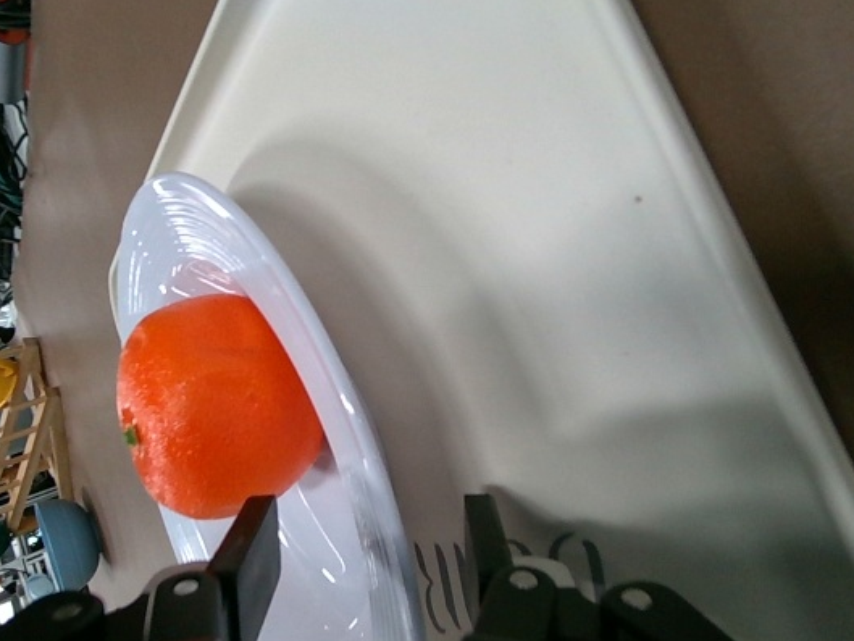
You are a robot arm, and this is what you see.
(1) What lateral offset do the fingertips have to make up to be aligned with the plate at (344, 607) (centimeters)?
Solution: left: 1.2 centimeters
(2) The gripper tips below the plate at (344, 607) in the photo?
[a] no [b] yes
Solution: [a] no
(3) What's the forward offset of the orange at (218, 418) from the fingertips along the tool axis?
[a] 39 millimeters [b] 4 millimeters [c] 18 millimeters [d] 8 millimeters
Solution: [c] 18 millimeters
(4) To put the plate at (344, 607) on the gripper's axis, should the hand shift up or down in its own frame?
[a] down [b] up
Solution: [a] down
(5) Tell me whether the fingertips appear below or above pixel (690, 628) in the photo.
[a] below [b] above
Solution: [b] above
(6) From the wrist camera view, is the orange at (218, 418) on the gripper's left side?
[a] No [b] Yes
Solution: [b] Yes
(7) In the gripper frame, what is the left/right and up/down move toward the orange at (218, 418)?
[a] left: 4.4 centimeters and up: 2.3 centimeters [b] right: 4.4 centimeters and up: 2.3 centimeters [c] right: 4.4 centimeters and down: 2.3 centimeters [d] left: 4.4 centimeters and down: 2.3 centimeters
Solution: [a] left: 4.4 centimeters and up: 2.3 centimeters
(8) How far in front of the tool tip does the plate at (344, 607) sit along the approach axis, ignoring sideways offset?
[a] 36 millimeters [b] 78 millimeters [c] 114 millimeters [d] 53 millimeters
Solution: [d] 53 millimeters
